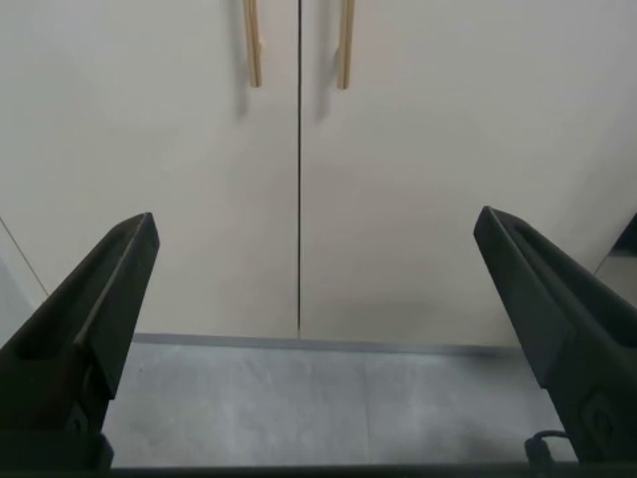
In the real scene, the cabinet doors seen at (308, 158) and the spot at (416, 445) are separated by 0.495 metres, point to point.
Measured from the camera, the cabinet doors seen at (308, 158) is 0.449 metres away.
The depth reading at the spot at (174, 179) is 0.467 metres.
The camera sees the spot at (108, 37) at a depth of 0.367 metres.
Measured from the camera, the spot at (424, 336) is 0.660 metres away.
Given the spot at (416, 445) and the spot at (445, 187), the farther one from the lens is the spot at (416, 445).
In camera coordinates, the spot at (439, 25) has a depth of 0.366 metres.
